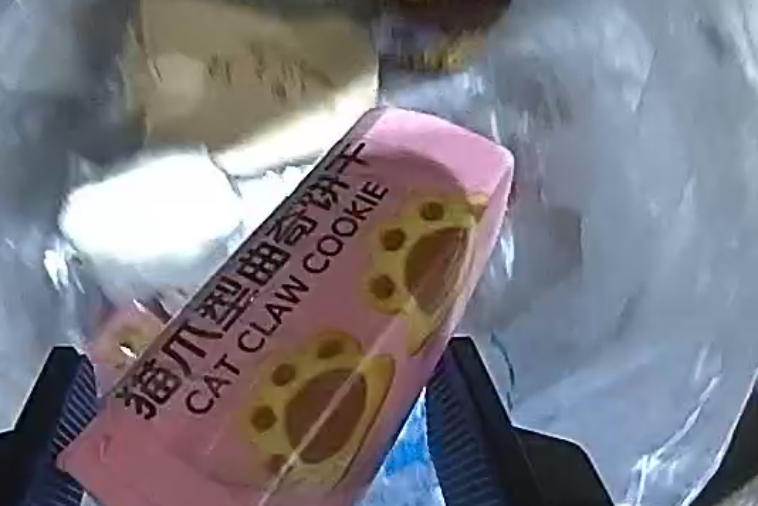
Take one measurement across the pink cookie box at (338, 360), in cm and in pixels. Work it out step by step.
Real span ≈ 2.9 cm
Edge pixels: (217, 271), (409, 412)
Apparent span = sqrt((409 - 217)^2 + (412 - 271)^2) = 238 px
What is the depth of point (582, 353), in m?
0.294
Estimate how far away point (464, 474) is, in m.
0.096
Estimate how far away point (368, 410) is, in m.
0.096
